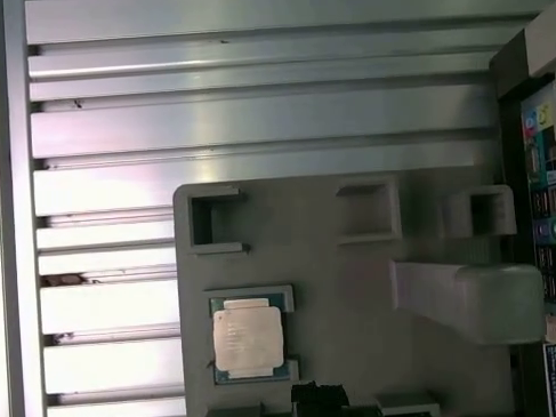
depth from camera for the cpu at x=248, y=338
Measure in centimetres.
28.0 centimetres
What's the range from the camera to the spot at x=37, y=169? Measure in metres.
0.315 metres
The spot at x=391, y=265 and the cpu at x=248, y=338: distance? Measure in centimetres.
10.5 centimetres
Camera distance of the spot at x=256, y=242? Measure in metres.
0.300 metres
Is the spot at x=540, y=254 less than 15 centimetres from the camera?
Nope
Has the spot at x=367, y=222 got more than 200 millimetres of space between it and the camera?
Yep
